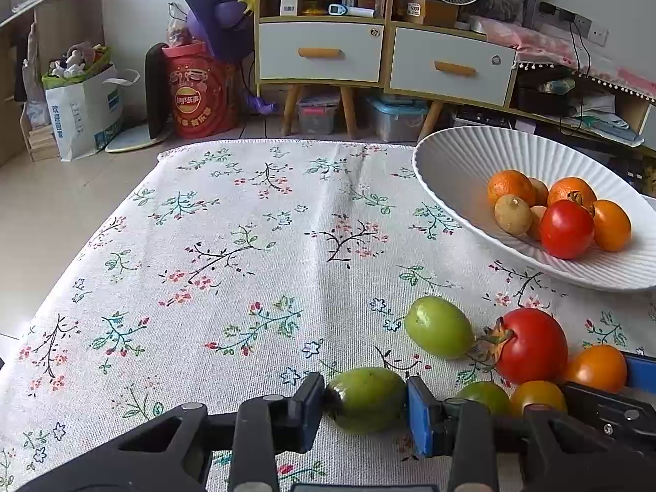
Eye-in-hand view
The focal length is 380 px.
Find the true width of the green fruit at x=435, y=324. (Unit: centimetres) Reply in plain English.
Something like 3.3 centimetres.
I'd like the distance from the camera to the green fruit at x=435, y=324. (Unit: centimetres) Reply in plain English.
Maybe 16.7 centimetres.
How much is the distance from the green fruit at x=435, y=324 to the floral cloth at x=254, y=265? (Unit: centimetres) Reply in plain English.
11.1 centimetres
